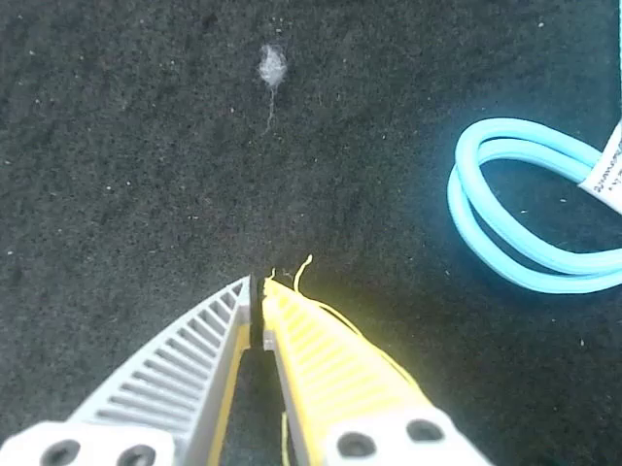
[INFO] the small lint tuft at [270, 67] to the spot at pixel [531, 177] dist (meters): 0.092
[INFO] the spot at pixel [27, 330] to the spot at pixel [16, 384] dist (meters): 0.017
[INFO] the spot at pixel [472, 123] → the spot at pixel [568, 267] length (meters): 0.054
[INFO] the small lint tuft at [270, 67] camera depth (meters): 0.146
